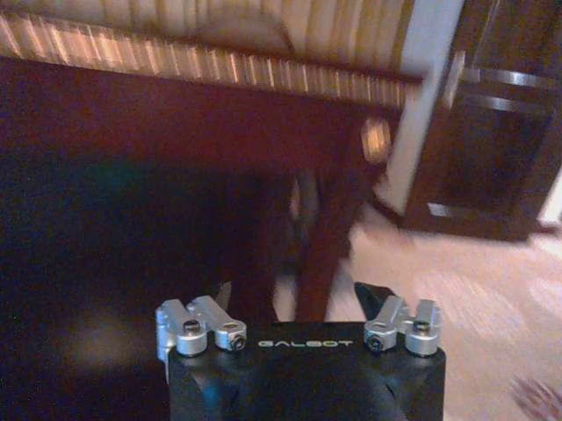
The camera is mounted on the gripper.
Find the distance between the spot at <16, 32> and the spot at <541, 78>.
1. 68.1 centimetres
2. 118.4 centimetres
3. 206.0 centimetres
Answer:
3. 206.0 centimetres
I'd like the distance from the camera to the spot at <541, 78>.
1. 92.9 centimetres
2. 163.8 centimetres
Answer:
2. 163.8 centimetres
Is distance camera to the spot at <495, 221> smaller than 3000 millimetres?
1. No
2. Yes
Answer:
2. Yes
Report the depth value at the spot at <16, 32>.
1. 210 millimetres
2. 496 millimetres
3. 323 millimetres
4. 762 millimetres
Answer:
3. 323 millimetres
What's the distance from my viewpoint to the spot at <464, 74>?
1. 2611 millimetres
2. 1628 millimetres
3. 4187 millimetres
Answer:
2. 1628 millimetres
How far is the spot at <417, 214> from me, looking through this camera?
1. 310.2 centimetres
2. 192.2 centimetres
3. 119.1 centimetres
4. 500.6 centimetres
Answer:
2. 192.2 centimetres
